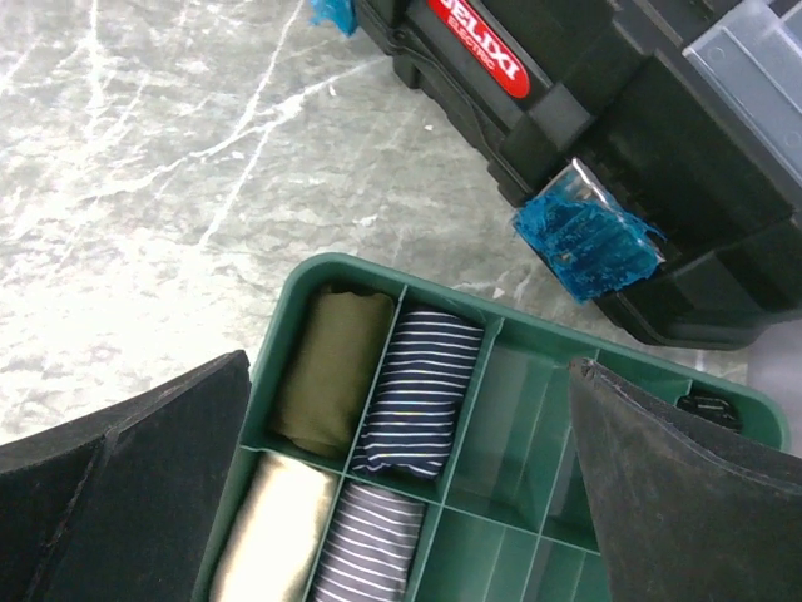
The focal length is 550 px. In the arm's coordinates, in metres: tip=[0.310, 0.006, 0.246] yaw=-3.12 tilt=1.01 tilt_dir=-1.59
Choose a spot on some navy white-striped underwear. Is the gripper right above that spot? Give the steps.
Navy white-striped underwear: pixel (432, 350)
Going straight down, the gripper lands at: (399, 371)
Offset right in the picture ≈ 0.020 m
Offset up in the picture ≈ 0.013 m
Picture right, in the arm's axes = (cos(yaw), sin(yaw)) = (cos(-3.12), sin(-3.12)) = (-1.000, -0.022)
Picture up, in the arm's axes = (-sin(yaw), cos(yaw)) = (0.022, -1.000)
Move = offset right × picture right + offset up × picture up = 0.020 × (-1.000, -0.022) + 0.013 × (0.022, -1.000) = (-0.020, -0.013) m
Target = tip + move = (0.310, 0.006) + (-0.020, -0.013) = (0.290, -0.007) m
Distance to move = √((-0.020)² + (-0.013)²) = 0.024 m
Lined up (within 0.02 m)? 0.024 ≥ 0.02, so no
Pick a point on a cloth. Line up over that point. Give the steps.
Cloth: pixel (281, 521)
Going straight down, the gripper lands at: (399, 371)
Offset right in the picture ≈ -0.068 m
Offset up in the picture ≈ -0.086 m
Picture right, in the arm's axes = (cos(yaw), sin(yaw)) = (cos(-3.12), sin(-3.12)) = (-1.000, -0.022)
Picture up, in the arm's axes = (-sin(yaw), cos(yaw)) = (0.022, -1.000)
Move = offset right × picture right + offset up × picture up = -0.068 × (-1.000, -0.022) + (-0.086) × (0.022, -1.000) = (0.066, 0.087) m
Target = tip + move = (0.310, 0.006) + (0.066, 0.087) = (0.376, 0.093) m
Distance to move = √(0.066² + 0.087²) = 0.109 m
Lined up already (within 0.02 m)? 0.109 ≥ 0.02, so no
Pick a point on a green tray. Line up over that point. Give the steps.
Green tray: pixel (506, 551)
Going straight down, the gripper lands at: (399, 371)
Offset right in the picture ≈ 0.074 m
Offset up in the picture ≈ -0.122 m
Picture right, in the arm's axes = (cos(yaw), sin(yaw)) = (cos(-3.12), sin(-3.12)) = (-1.000, -0.022)
Picture up, in the arm's axes = (-sin(yaw), cos(yaw)) = (0.022, -1.000)
Move = offset right × picture right + offset up × picture up = 0.074 × (-1.000, -0.022) + (-0.122) × (0.022, -1.000) = (-0.077, 0.120) m
Target = tip + move = (0.310, 0.006) + (-0.077, 0.120) = (0.233, 0.126) m
Distance to move = √((-0.077)² + 0.120²) = 0.143 m
Lined up already (within 0.02 m)? 0.143 ≥ 0.02, so no
